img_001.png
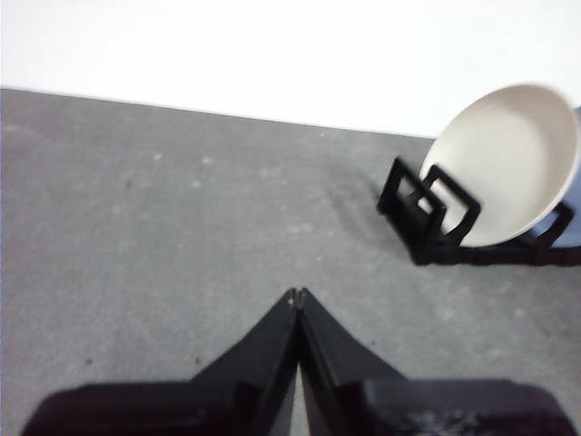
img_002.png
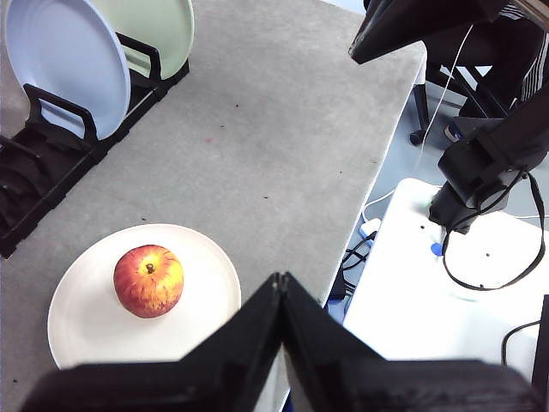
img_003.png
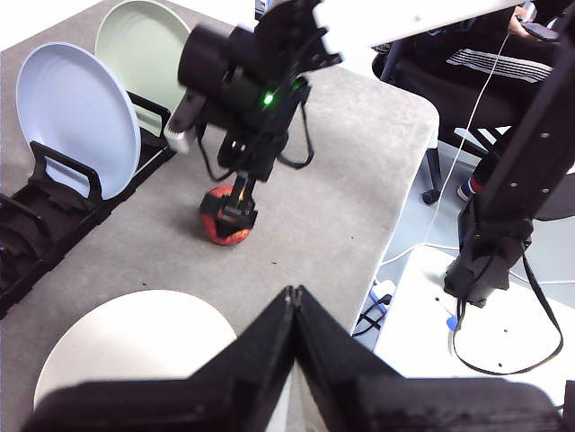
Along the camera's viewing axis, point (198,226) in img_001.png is 438 mm out.
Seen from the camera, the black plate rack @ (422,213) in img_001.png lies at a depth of 481 mm.
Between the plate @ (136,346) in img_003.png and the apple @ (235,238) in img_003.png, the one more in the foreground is the plate.
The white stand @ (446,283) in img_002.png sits 506 mm from the camera.
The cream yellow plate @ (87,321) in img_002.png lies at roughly 432 mm from the camera.
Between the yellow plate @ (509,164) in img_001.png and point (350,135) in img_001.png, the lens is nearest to the yellow plate @ (509,164) in img_001.png.
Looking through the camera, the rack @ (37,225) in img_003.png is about 473 mm away.
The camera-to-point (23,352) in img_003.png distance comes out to 440 mm.
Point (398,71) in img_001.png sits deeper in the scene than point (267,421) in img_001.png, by 693 mm.
